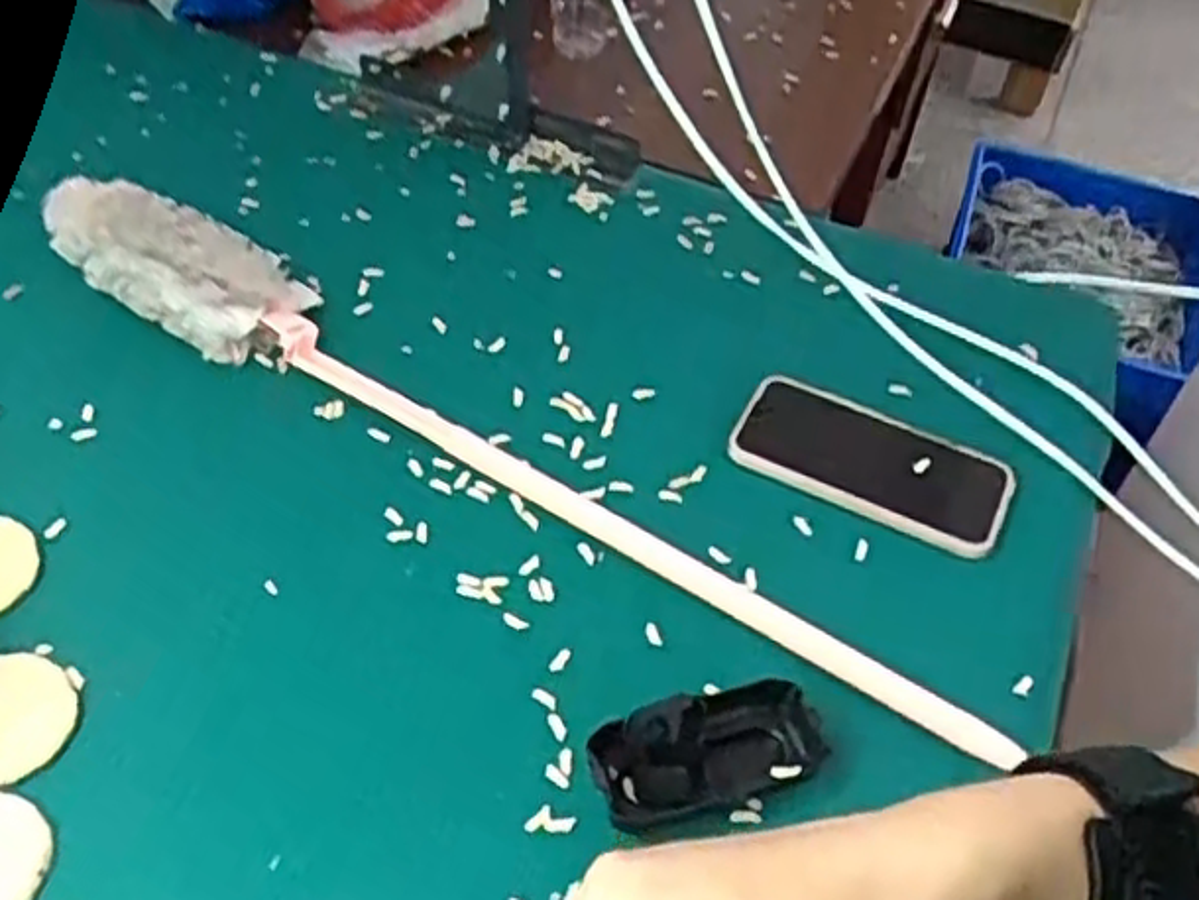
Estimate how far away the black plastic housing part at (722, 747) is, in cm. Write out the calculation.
Opposite edges: (595, 783), (817, 715)
Physical size parallel to the image plane ≈ 10.9 cm
Size in pixels = √((817 - 595)² + (783 - 715)²) = 232 px
Focal length ≈ 1150 px
Distance = focal length · physical size / size in pixels = 1150 · 10.9 / 232 = 54.0 cm
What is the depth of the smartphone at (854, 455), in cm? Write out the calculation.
Opposite edges: (741, 413), (1004, 520)
Physical size parallel to the image plane ≈ 17.2 cm
Size in pixels = √((1004 - 741)² + (520 - 413)²) = 284 px
Distance = focal length · physical size / size in pixels = 1150 · 17.2 / 284 = 69.6 cm
